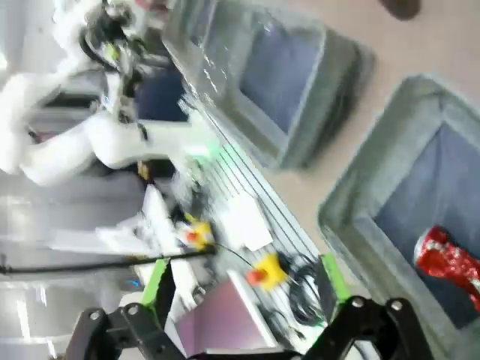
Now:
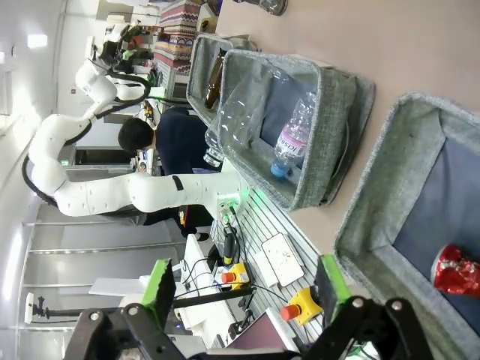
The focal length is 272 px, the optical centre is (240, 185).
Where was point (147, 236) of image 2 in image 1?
[106, 187]
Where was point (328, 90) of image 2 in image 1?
[330, 52]
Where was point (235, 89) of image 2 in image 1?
[220, 36]
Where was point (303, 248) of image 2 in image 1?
[272, 212]
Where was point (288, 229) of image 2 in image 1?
[257, 191]
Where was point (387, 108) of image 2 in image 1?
[384, 81]
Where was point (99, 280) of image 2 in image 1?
[59, 236]
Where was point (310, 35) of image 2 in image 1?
out of view
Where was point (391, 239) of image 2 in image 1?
[372, 213]
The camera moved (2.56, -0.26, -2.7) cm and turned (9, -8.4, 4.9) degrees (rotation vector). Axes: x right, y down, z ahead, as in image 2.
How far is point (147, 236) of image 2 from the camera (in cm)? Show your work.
Match in image 1: (106, 187)
Lens distortion: too large to triangulate
Estimated depth ≈ 385.0 cm
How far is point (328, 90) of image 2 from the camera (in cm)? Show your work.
Match in image 1: (330, 52)
Lens distortion: too large to triangulate
Estimated depth ≈ 30.8 cm
